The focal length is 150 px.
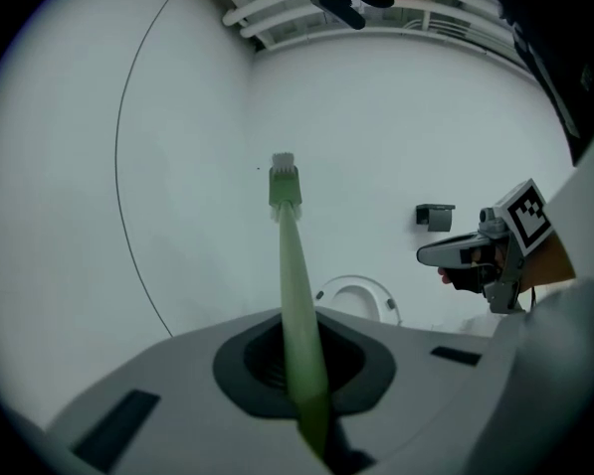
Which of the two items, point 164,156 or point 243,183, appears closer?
point 164,156

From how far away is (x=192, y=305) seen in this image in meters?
0.54

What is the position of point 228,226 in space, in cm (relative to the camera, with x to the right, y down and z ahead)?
(-37.2, -6.2, 76.9)

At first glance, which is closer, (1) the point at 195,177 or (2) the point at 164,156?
(2) the point at 164,156

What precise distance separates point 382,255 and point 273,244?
628 millimetres

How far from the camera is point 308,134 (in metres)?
0.79

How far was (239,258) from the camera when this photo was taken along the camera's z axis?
85.4 centimetres

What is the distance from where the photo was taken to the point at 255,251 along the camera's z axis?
38.10 inches

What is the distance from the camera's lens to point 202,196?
60.4 centimetres

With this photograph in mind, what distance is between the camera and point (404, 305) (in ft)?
2.27

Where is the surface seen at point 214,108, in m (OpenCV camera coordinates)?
(-0.434, -0.679, 0.582)

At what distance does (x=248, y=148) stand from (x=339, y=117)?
62.3cm

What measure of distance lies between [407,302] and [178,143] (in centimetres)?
134.3

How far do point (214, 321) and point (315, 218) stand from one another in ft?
2.50

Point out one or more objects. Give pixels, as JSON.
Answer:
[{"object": "handle", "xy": [297, 300]}]

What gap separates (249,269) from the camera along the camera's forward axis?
3.097ft

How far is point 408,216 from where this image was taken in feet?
2.14

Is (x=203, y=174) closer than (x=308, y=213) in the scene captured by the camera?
Yes
